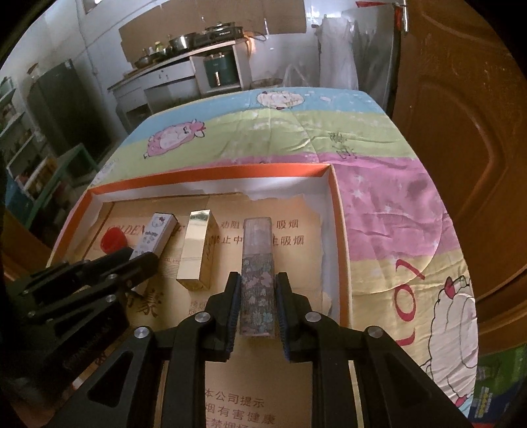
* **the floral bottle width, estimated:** 20 mm.
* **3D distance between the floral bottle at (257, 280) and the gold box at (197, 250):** 48 mm.
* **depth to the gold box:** 135 mm.
